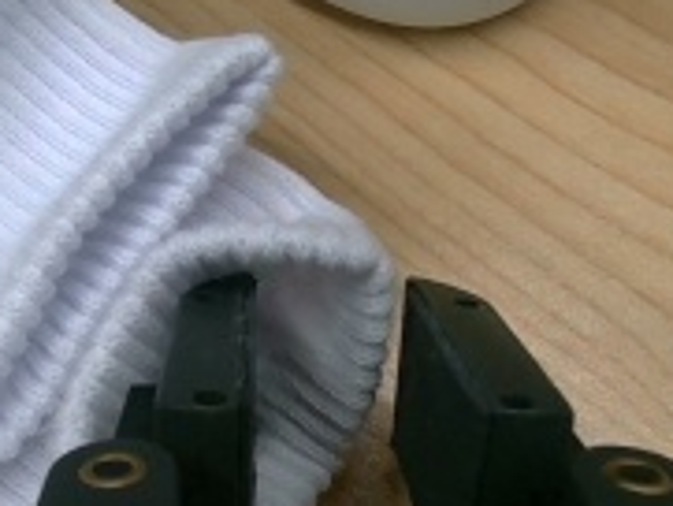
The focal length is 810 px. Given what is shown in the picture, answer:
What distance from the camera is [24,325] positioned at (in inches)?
3.60

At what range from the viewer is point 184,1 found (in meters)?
0.159

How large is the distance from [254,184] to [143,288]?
0.084 feet

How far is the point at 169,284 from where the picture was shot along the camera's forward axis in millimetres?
92

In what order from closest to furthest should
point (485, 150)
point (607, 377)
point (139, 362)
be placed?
point (139, 362), point (607, 377), point (485, 150)

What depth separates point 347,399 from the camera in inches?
3.90

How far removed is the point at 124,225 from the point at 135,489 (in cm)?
4.1

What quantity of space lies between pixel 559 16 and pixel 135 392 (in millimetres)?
109

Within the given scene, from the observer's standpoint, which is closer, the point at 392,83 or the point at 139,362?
the point at 139,362

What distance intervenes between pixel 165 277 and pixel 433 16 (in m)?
0.078

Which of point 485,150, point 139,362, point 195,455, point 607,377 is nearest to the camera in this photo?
point 195,455

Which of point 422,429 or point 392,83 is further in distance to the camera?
point 392,83

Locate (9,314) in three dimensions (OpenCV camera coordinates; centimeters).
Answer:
(-3.8, 0.7, 9.1)

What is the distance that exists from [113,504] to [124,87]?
0.062 metres

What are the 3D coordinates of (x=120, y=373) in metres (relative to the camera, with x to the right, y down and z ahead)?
(-0.026, 0.014, 0.093)

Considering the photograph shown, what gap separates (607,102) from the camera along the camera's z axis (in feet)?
0.476

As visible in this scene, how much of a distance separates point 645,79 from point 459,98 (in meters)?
0.032

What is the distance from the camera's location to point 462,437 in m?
0.076

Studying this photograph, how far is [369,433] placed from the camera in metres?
0.100

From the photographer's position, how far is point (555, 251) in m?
0.131

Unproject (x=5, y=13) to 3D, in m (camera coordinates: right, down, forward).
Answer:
(-0.043, -0.031, 0.104)

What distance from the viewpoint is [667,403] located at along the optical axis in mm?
118
